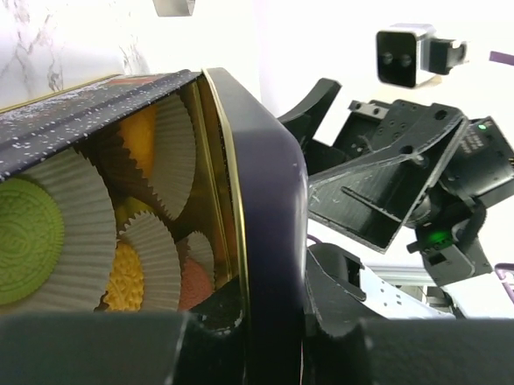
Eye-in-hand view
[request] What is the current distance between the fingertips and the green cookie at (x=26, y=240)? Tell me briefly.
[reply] Looks like 0.096 m.
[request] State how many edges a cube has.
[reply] Twelve edges
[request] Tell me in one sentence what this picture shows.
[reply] It shows a close-up of a dark box of colourful cookie-like treats in paper cups, with black robotic gripper parts at the bottom and on the right.
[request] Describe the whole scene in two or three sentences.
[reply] A dark box with a gold-coloured inside fills the left and centre of the view, holding round treats in pleated paper cups, in green, orange and reddish tones. Black gripper parts are at the bottom edge, close to the box. On the right, another black robotic gripper with a small camera-like part stands against a bright white background.
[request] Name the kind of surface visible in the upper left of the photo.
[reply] It is a white surface with grey, marble-like veins.
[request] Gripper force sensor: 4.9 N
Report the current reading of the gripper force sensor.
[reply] The gripper force sensor reads 4.9 N.
